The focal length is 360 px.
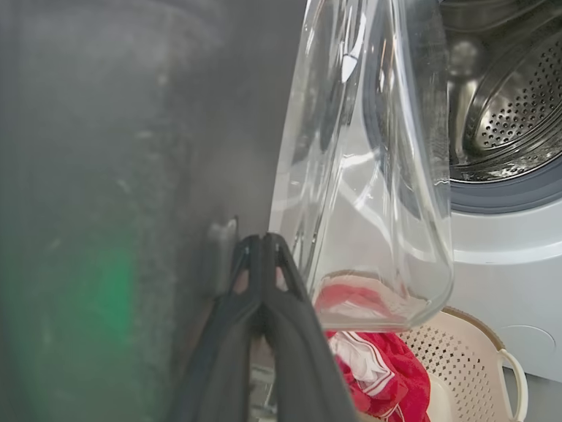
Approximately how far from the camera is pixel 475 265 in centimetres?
54.5

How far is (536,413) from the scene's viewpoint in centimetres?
59.2

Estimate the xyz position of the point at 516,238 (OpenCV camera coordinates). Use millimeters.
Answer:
(331, 38, 520)

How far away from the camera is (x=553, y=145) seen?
461 mm

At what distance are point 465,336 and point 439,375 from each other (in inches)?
3.55

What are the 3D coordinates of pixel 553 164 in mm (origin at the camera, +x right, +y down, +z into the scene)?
(345, -58, 457)

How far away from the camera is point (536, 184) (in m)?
0.474

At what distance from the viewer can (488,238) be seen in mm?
534

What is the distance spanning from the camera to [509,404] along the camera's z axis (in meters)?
0.475

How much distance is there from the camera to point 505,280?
0.543m

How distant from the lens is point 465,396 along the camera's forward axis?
55.6cm

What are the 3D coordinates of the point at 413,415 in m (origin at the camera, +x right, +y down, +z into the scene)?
(0.184, 0.285, 0.529)

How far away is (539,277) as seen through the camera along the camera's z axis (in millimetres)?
525

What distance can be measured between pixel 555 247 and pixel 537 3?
0.382 metres
